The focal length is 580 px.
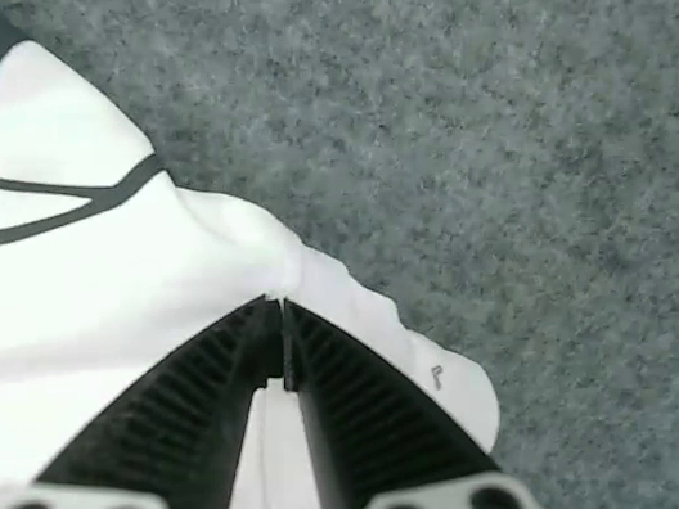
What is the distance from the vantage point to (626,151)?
16.3 cm

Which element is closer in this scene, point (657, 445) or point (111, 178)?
point (111, 178)

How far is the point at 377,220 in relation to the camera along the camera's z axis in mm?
154

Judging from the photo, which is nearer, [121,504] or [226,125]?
[121,504]

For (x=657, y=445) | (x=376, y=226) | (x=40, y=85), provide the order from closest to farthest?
(x=40, y=85) < (x=376, y=226) < (x=657, y=445)

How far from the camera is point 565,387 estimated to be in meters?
0.176

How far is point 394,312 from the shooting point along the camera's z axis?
15.6cm

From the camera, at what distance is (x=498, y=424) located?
0.174 m

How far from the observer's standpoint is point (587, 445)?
0.183m

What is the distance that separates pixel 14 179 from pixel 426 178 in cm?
9.8

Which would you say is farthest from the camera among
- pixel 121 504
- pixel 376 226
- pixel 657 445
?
pixel 657 445

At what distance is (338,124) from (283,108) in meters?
0.014

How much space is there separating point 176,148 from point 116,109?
1.6cm

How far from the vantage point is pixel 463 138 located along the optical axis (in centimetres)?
15.3

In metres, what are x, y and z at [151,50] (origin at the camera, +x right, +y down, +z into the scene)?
(-0.044, -0.048, 0.135)

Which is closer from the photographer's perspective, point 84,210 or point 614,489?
point 84,210

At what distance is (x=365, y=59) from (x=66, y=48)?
7.0 centimetres

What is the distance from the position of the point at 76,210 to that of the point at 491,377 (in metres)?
0.119

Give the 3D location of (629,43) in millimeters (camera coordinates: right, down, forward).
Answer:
(76, -56, 156)

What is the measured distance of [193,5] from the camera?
0.440 feet

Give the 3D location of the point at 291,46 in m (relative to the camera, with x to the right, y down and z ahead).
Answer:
(-0.012, -0.050, 0.140)

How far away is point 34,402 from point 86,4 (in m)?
0.092

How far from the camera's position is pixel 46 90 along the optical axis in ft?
0.404
